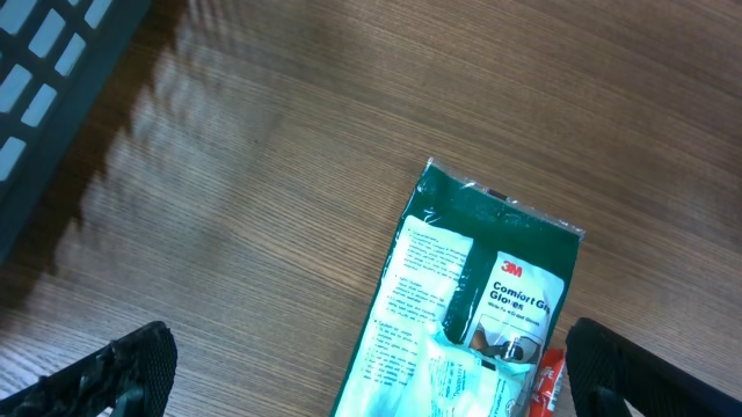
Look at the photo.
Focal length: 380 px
The distance from the fingertips to the red packet is 8 inches.
